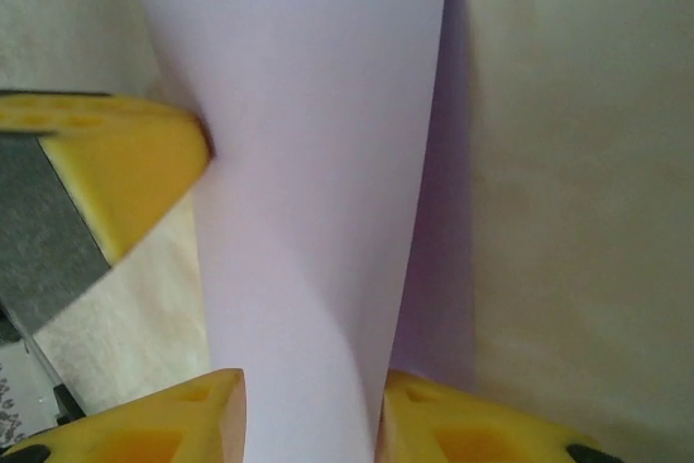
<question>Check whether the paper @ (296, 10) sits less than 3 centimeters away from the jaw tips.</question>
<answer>No</answer>
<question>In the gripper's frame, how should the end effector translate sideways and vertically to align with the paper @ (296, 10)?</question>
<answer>0.2 centimeters to the left and 6.4 centimeters up</answer>
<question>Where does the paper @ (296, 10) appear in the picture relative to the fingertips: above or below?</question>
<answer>Above</answer>
